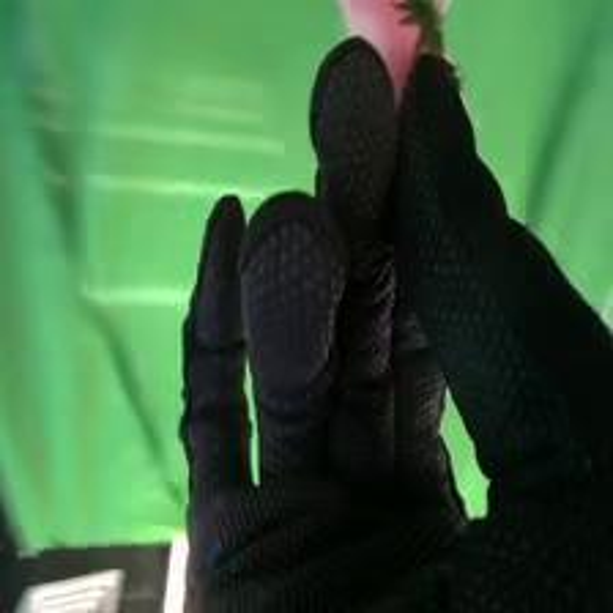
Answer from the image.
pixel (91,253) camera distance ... 418 mm
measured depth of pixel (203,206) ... 419 mm
